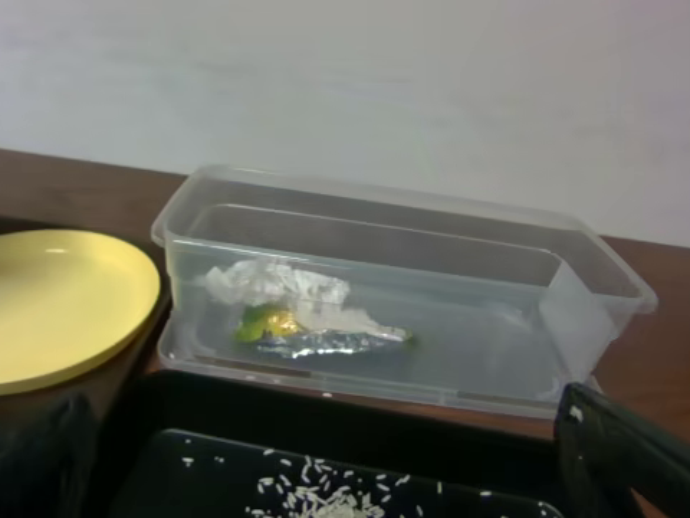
Checking alignment with the tub at (580, 289): does the arm go left or right?
Right

Exercise: find the lateral displacement from the fingertips to the plate at (12, 308).
Left 9.1 in

